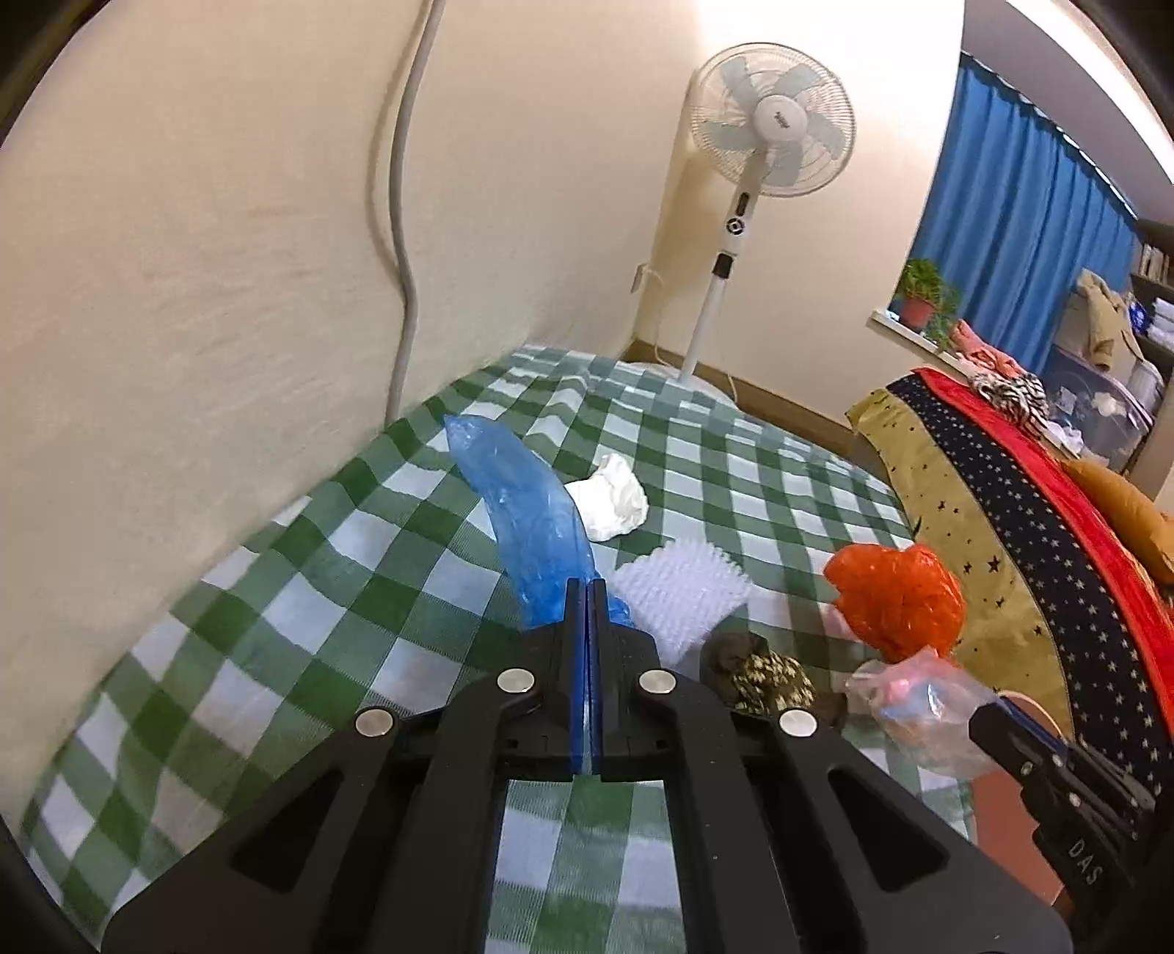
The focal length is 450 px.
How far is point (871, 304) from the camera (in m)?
1.20
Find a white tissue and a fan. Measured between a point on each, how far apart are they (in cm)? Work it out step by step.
White tissue: at (613, 505), depth ≈ 29.6 cm
Fan: at (772, 117), depth ≈ 73.0 cm
Offset in the image plane ≈ 94.9 cm
Depth offset = 73.0 - 29.6 = 43.4 cm
Total distance = sqrt(offset in the image plane^2 + depth offset^2) = sqrt(94.9^2 + 43.4^2) = 104.4 cm
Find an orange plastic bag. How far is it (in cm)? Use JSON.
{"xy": [899, 601], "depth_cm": 19.8}
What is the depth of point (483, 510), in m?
0.27
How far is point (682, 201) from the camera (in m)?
1.21
